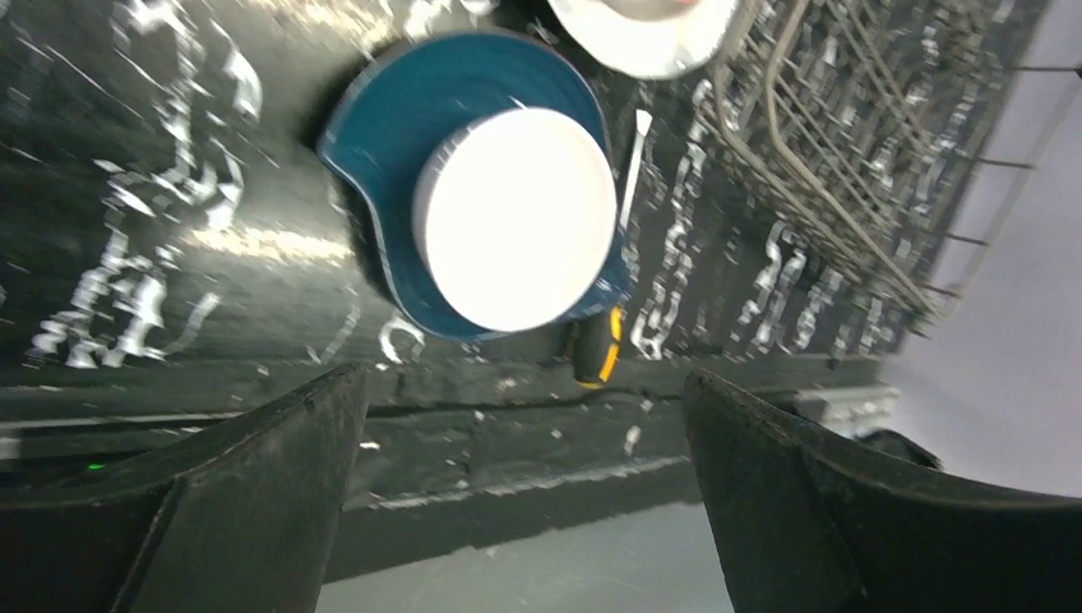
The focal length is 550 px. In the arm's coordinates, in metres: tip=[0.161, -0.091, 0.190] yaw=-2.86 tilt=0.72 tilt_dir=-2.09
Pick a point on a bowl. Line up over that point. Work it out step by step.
Bowl: pixel (516, 190)
Spot straight below the gripper: (343, 233)
Error right in the picture: about 0.069 m
Error up in the picture: about 0.025 m
Picture right, in the arm's axes = (cos(yaw), sin(yaw)) = (cos(-2.86), sin(-2.86)) = (-0.961, -0.278)
Picture up, in the arm's axes = (-sin(yaw), cos(yaw)) = (0.278, -0.961)
Move = error right * picture right + error up * picture up = 0.069 * (-0.961, -0.278) + 0.025 * (0.278, -0.961) = (-0.059, -0.043) m
New position = tip + move = (0.161, -0.091) + (-0.059, -0.043) = (0.102, -0.134) m
Distance to move = sqrt((-0.059)^2 + (-0.043)^2) = 0.073 m
Already lined up (within 0.02 m)? 0.073 >= 0.02, so no
